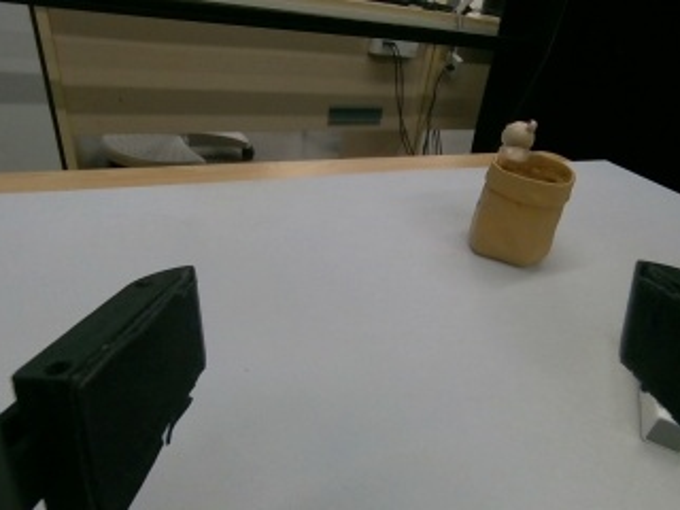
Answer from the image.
Q: The point at column 20, row 249 nearer to the lens than the point at column 39, row 143?
1. Yes
2. No
A: 1. Yes
Q: How far does the point at column 466, row 387 lie from the point of view of this shot?
1. 11.6 centimeters
2. 25.1 centimeters
3. 5.3 centimeters
4. 54.4 centimeters
A: 2. 25.1 centimeters
Q: Quick one: the point at column 596, row 217 nearer the lens than the point at column 494, row 398?
1. Yes
2. No
A: 2. No
Q: Quick check: how far is the point at column 494, row 398 from the point at column 383, row 453?
1. 7.4 centimeters
2. 27.1 centimeters
3. 51.9 centimeters
4. 14.2 centimeters
A: 1. 7.4 centimeters
Q: Estimate the camera's range to the point at column 604, row 409.
1. 24.8 centimeters
2. 14.6 centimeters
A: 1. 24.8 centimeters
Q: Say the depth of the point at column 383, row 453.
1. 10.3 centimeters
2. 90.0 centimeters
3. 43.6 centimeters
4. 21.2 centimeters
A: 4. 21.2 centimeters
